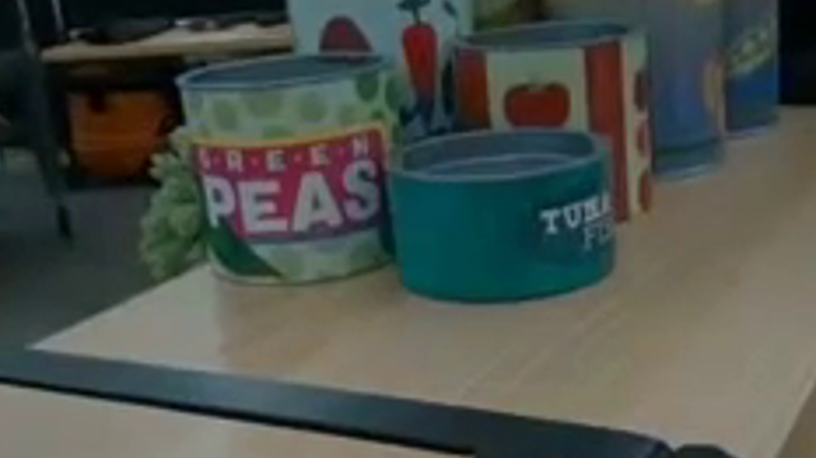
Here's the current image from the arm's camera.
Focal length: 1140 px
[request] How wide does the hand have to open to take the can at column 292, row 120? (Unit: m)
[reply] 0.05 m
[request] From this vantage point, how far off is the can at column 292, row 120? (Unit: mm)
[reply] Somewhere near 309 mm.
